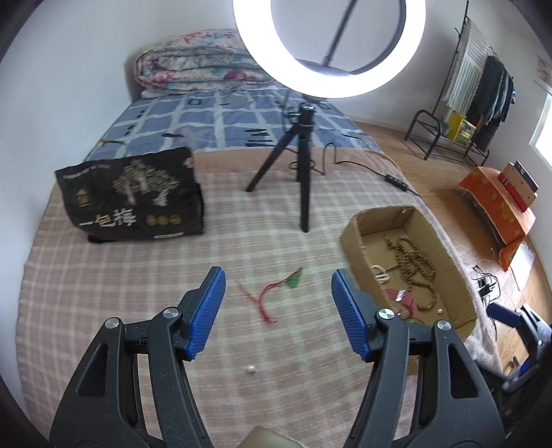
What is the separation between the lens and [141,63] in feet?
2.010

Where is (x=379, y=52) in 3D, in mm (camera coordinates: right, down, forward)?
(839, -1346, 1190)

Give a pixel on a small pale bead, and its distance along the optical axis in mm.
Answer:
(250,369), 203 mm

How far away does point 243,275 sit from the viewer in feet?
0.951

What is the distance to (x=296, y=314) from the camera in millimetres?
263

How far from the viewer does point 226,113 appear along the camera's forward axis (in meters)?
0.685

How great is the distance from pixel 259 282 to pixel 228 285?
4.4 centimetres

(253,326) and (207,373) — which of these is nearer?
(207,373)

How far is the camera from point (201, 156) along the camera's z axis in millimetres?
459

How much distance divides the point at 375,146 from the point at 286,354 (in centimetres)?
70.6

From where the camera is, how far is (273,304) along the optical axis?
0.882 feet

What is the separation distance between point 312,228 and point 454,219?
1245 millimetres

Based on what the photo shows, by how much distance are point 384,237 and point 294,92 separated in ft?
3.131

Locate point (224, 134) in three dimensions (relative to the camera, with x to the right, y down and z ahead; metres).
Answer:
(-0.152, -0.242, 0.577)

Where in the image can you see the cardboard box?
[358, 227]

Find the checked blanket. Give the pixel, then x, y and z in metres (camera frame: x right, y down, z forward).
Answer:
[138, 275], at (-0.204, 0.086, 0.256)

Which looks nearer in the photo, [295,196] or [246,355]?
[246,355]

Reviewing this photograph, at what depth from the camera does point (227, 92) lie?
2.843 ft

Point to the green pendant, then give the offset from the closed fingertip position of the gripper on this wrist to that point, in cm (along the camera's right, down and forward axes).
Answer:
(294, 280), offset (2.6, 5.7, 16.6)

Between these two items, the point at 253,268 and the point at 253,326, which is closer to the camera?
the point at 253,326

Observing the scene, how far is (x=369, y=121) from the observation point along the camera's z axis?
1.728 metres
